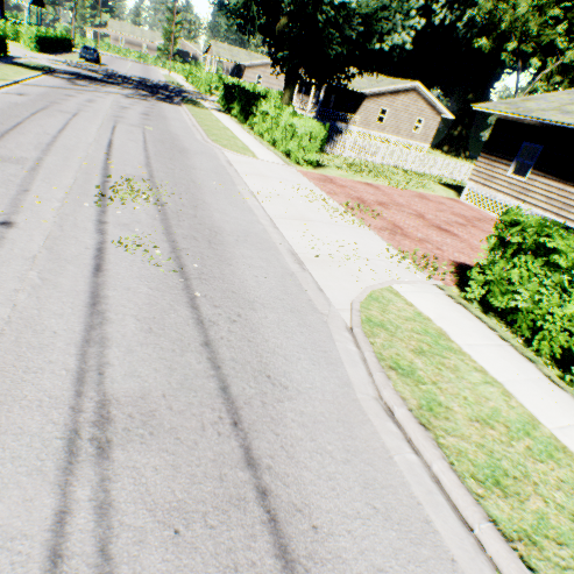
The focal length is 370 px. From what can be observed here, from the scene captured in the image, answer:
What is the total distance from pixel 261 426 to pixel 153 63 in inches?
3626

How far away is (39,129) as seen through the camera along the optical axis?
11.7m

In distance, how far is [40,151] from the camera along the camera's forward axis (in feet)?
32.3

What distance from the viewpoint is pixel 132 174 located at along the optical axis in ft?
33.4

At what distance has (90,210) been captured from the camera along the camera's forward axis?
24.5 feet

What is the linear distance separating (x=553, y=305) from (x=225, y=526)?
651cm

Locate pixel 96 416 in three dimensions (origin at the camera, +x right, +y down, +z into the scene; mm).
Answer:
(-1828, 1229, 3576)

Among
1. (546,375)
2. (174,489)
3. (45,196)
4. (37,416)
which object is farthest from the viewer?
(45,196)

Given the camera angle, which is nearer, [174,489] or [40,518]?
[40,518]

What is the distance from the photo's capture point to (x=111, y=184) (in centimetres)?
905

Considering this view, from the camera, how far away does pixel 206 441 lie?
12.0ft

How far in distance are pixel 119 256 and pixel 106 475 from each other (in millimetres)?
3916

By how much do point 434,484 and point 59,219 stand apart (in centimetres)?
721

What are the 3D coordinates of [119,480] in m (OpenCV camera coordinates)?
(-1.40, 1.60, 3.13)

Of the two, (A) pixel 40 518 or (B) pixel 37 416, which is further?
(B) pixel 37 416

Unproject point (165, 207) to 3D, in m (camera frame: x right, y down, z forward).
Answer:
(-2.84, -1.86, 8.59)

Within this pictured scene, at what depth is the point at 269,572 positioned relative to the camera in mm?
2868

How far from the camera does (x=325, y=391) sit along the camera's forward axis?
4696mm

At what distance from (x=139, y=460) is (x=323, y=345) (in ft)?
9.56

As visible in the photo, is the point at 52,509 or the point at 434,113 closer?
the point at 52,509

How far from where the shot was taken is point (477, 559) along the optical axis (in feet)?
11.1

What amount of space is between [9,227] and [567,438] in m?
8.83

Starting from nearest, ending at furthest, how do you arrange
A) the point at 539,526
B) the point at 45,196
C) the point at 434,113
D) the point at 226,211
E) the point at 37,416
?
the point at 37,416
the point at 539,526
the point at 45,196
the point at 226,211
the point at 434,113
